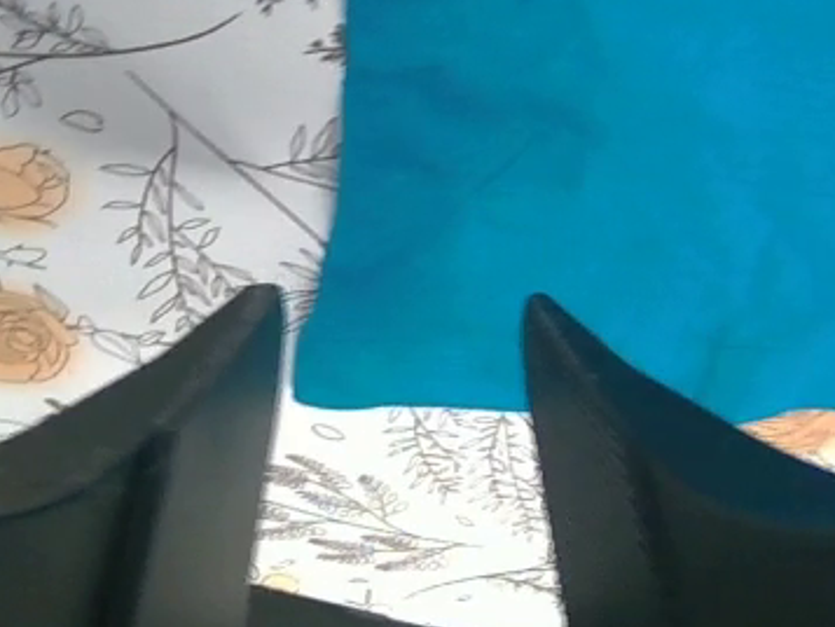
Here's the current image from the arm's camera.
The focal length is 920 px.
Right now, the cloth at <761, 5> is 0.081 m from the gripper tips.
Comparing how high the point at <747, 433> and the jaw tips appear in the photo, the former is lower.
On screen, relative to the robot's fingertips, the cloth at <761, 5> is higher.
